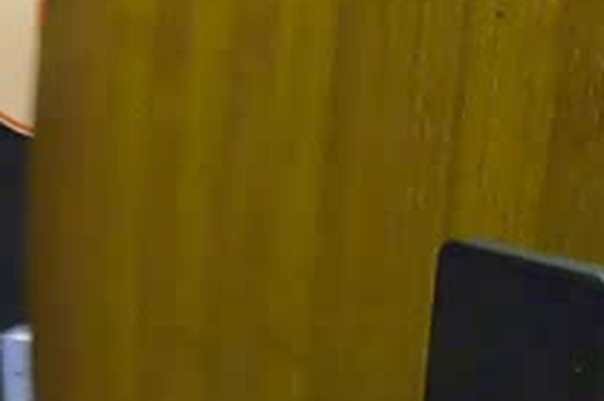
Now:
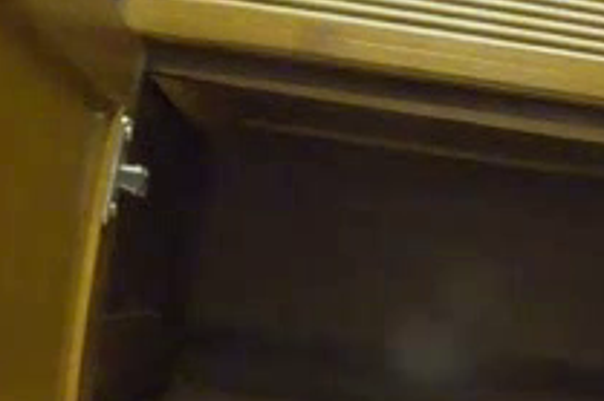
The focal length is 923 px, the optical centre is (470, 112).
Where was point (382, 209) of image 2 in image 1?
out of view
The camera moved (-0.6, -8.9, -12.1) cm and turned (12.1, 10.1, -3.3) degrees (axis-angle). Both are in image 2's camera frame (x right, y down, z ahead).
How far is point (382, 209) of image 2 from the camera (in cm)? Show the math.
In image 1: out of view, so can't triangulate
Depth by eye ≈ 75.5 cm
